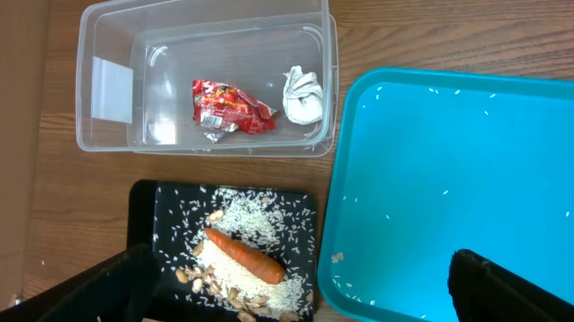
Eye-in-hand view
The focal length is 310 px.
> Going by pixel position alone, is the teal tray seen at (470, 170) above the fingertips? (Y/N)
Y.
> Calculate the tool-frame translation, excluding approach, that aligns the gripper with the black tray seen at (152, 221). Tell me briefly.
It's 22.5 cm left and 22.1 cm down.
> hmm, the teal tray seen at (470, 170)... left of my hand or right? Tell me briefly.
Right, I think.
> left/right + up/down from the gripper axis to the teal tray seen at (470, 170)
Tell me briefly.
It's 19.1 cm right and 10.1 cm down.
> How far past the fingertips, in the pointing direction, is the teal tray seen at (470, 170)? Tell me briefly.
That'd be 23.6 cm.
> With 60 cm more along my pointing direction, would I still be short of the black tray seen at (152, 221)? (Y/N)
N
